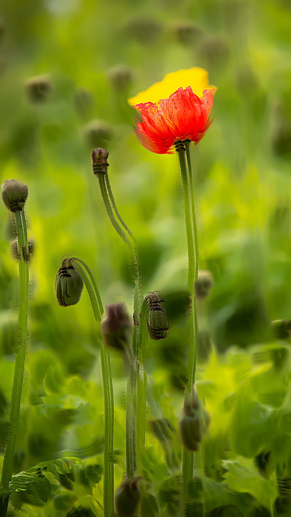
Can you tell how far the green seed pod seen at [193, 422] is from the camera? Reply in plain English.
The green seed pod seen at [193, 422] sits about 13.1 inches away.
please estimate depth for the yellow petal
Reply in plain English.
It's roughly 13.7 inches from the lens.
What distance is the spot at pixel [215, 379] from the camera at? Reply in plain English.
About 16.0 inches.
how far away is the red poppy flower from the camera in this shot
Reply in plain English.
The red poppy flower sits about 12.8 inches away.
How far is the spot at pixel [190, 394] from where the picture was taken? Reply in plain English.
Close to 13.2 inches.
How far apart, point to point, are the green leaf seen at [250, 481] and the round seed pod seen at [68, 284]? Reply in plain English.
About 5.6 inches, straight-line.
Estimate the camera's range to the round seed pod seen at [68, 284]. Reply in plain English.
About 13.2 inches from the camera.
